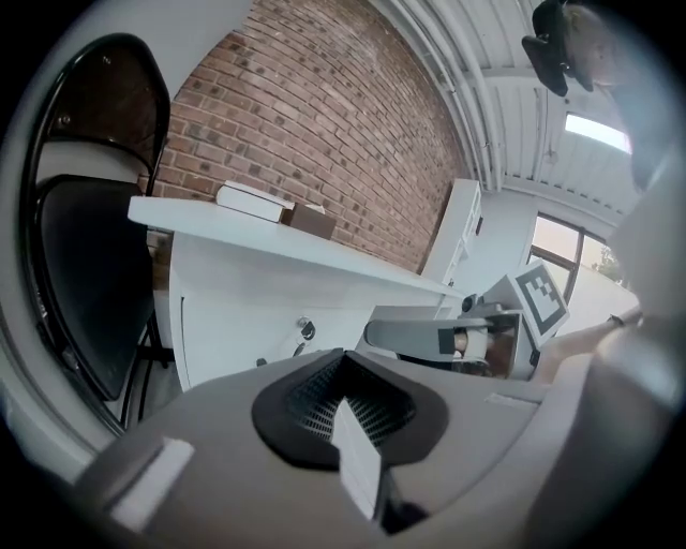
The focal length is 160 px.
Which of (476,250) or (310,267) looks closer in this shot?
(310,267)

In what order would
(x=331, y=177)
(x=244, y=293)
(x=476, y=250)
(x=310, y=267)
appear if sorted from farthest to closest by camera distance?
(x=476, y=250) > (x=331, y=177) > (x=310, y=267) > (x=244, y=293)

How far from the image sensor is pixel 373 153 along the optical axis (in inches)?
33.13

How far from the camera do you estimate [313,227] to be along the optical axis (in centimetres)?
65.4

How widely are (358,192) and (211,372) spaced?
0.979 m

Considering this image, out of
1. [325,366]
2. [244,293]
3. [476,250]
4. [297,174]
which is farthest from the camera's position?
[476,250]

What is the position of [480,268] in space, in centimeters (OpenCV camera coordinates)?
(214.3, -5.3, 211.0)

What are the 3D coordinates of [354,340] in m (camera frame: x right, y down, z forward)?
(0.021, 0.150, 0.337)

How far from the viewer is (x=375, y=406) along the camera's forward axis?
0.073m

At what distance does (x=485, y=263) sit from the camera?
208.8 centimetres

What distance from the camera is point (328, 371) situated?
0.285ft

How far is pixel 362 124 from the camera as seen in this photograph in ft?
2.370

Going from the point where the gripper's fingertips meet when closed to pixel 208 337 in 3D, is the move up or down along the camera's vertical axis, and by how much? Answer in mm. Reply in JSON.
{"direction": "down", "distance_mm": 26}

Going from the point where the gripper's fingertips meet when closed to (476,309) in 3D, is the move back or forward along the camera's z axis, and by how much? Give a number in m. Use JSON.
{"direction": "forward", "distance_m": 0.027}

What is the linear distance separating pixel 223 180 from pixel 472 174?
3.391m

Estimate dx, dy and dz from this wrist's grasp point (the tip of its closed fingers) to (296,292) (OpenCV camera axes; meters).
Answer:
(-0.072, -0.026, 0.100)

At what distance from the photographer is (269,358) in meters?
0.219

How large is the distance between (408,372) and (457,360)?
66 millimetres

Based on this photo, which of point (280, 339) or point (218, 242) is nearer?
point (218, 242)

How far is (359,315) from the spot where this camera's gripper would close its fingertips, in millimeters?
210

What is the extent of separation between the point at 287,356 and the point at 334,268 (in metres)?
0.163

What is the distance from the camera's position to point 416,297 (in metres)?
0.487

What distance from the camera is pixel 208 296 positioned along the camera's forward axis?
0.144 meters

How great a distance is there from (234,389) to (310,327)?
16.3 centimetres

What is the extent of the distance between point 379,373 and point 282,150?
0.800m

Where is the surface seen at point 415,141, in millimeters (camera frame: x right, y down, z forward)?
(559, -1036, 1011)

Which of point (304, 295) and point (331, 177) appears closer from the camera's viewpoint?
point (304, 295)
